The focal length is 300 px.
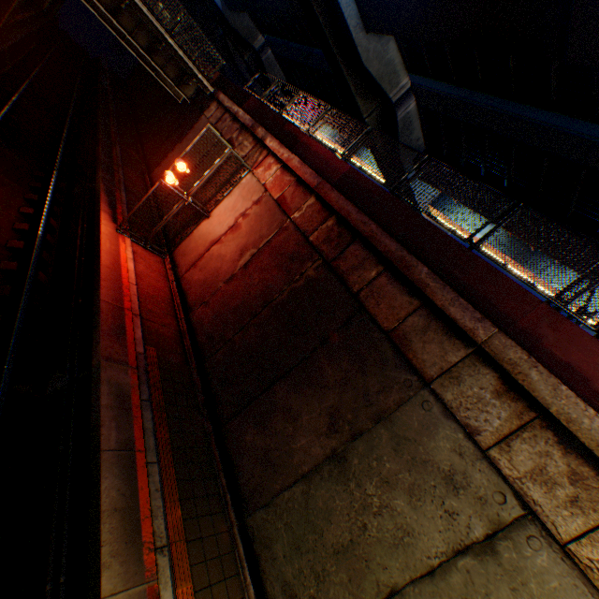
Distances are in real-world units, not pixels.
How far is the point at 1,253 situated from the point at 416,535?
1121cm

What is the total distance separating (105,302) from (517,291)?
9.15 meters

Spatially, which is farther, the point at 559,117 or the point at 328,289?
the point at 559,117

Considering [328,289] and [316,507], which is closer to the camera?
[316,507]

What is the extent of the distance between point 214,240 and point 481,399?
9.41 m

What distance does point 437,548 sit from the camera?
4.35 m

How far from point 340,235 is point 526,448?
552 cm

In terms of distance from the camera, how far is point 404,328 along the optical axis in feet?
19.1

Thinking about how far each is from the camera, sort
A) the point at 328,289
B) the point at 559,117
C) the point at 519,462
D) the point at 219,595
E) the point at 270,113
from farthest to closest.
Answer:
the point at 559,117 > the point at 270,113 > the point at 328,289 > the point at 219,595 > the point at 519,462

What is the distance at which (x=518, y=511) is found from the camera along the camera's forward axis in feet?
13.3

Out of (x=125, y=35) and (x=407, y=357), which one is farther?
(x=125, y=35)

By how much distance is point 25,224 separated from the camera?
29.7 ft

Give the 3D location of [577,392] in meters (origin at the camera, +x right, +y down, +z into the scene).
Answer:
(4.00, 1.34, 4.30)

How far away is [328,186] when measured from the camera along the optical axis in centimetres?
837

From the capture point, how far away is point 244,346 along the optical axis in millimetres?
8016

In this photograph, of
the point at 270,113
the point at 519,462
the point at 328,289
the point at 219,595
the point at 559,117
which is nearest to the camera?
the point at 519,462

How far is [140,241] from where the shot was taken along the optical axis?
11523 mm

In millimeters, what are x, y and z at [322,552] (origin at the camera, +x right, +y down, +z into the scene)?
(393, 4336, 5129)

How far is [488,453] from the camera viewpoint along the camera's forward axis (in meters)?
4.42

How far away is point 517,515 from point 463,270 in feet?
12.8

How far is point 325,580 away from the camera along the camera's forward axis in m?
4.95

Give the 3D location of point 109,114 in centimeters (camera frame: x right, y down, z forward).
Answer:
(-1314, -1282, 2077)

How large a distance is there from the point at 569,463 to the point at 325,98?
3672cm
